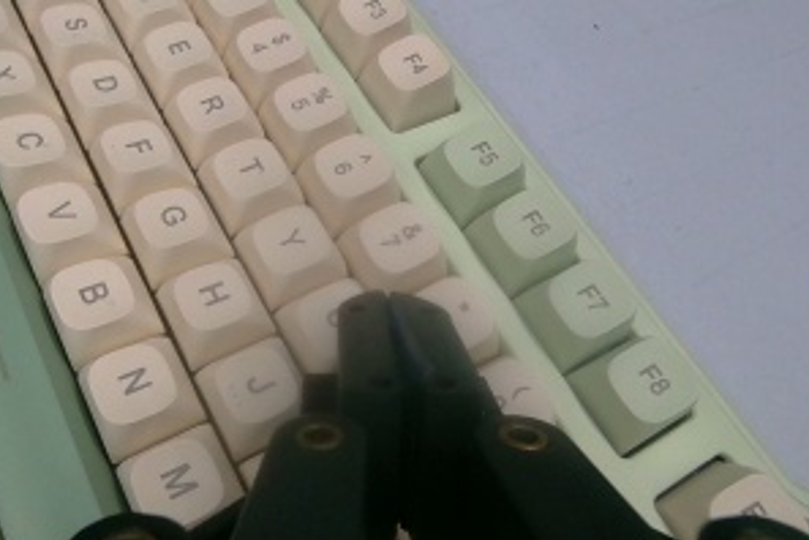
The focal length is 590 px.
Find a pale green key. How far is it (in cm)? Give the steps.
Position in the image: (475, 170)
Opposite edges: (437, 194), (516, 145)
Size in the image = sqrt((516 - 437)^2 + (194 - 145)^2) = 93 px
Real size ≈ 2.0 cm
Depth = focal length * real size / size in the image = 590 * 2.0 / 93 = 12.7 cm
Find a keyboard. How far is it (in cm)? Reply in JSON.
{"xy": [129, 173], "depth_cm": 11.9}
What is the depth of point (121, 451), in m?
0.097
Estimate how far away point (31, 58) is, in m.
0.131
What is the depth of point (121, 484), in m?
0.099
